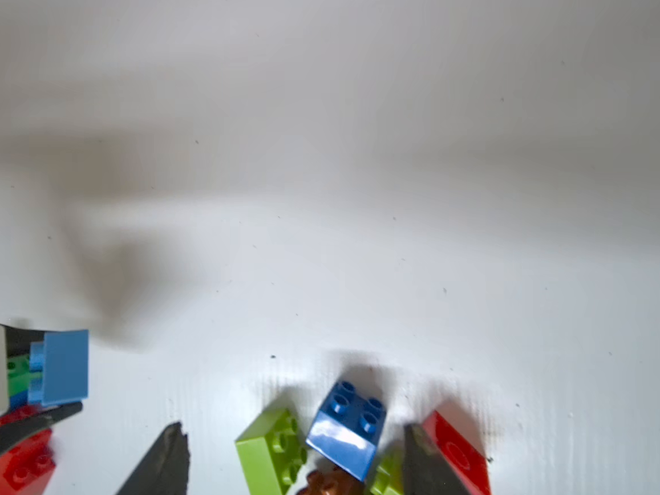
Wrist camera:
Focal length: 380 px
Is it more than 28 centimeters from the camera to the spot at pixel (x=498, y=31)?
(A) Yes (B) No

B

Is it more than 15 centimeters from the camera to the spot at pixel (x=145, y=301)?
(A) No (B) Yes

B

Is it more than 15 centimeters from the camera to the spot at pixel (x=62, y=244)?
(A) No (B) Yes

B

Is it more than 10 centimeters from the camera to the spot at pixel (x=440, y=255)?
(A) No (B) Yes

B

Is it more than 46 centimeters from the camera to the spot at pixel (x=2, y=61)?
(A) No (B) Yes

A

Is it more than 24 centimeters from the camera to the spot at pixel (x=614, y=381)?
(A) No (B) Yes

A

